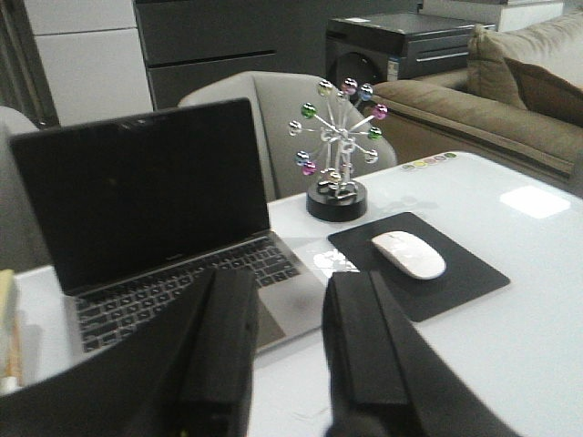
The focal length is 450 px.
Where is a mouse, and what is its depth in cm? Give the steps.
Location: (409, 254)
Opposite edges: (382, 233), (439, 276)
Span in pixels = √((439 - 382)² + (276 - 233)²) = 71 px
True span ≈ 10.5 cm
Distance from the camera = focal length × true span / span in pixels = 450 × 10.5 / 71 = 66.5 cm
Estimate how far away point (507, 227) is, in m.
0.70
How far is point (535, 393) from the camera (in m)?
0.44
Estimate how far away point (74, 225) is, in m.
0.56
